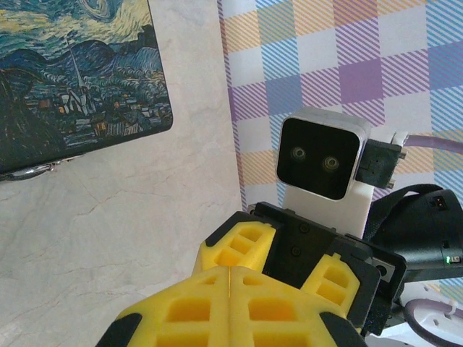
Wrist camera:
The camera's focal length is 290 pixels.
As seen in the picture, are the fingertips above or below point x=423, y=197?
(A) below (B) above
(A)
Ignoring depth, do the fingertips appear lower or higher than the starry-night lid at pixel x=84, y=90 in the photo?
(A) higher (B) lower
(B)
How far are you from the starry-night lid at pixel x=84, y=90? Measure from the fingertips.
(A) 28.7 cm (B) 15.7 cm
(B)
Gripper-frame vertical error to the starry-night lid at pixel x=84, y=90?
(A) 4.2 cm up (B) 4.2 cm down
(A)
